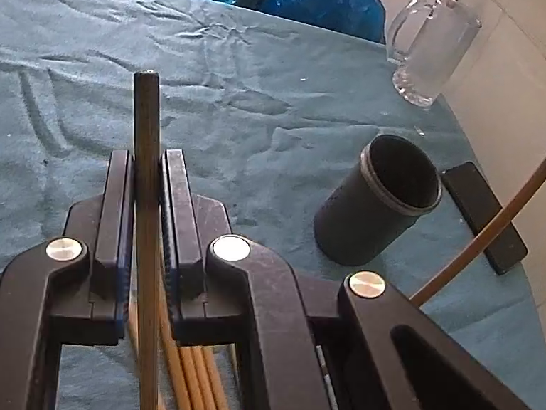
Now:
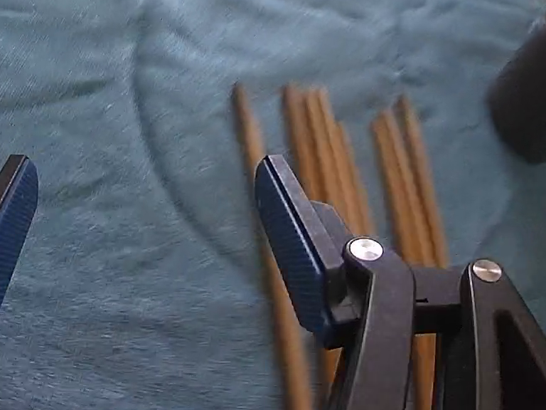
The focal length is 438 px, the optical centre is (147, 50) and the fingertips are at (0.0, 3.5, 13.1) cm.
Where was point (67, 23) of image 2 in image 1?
out of view
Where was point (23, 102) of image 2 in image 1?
out of view
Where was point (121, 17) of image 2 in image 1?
[31, 201]
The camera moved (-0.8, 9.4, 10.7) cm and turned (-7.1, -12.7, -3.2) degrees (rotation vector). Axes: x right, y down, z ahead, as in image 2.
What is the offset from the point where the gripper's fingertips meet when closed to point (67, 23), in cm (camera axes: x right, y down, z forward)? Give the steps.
Same point in image 1: out of view, so can't triangulate
Depth by eye ≈ 23.8 cm
Right of the camera = (x - centre x) × depth / focal length = (67 - 147) × 23.8 / 438 = -4.3 cm
Down from the camera = (y - centre y) × depth / focal length = (23 - 50) × 23.8 / 438 = -1.5 cm
Offset = (right, down, depth) - fingertips = (-4.3, -1.5, 23.8) - (0.0, 3.5, 13.1) = (-4.3, -5.0, 10.7) cm
Would the fingertips close on that exact spot? no
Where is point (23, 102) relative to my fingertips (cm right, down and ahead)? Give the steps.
Same point in image 1: out of view, so can't triangulate
Depth by eye ≈ 19.9 cm
Right of the camera ≈ -5.8 cm
Down from the camera ≈ 2.4 cm
Offset = (right, down, depth) - fingertips = (-5.8, 2.4, 19.9) - (0.0, 3.5, 13.1) = (-5.8, -1.1, 6.8) cm
Would the fingertips close on that exact spot? no
